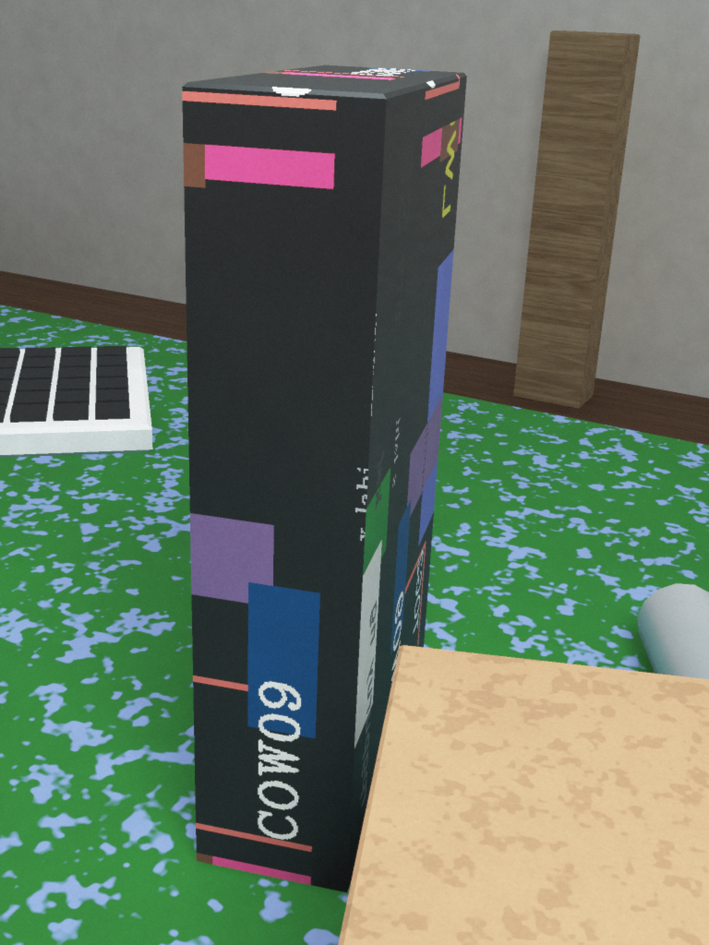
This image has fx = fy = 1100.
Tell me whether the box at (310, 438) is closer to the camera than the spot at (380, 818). no
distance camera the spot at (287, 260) approximately 20.7cm
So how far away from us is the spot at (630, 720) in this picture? approximately 19.3cm
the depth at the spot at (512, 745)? approximately 18.5cm
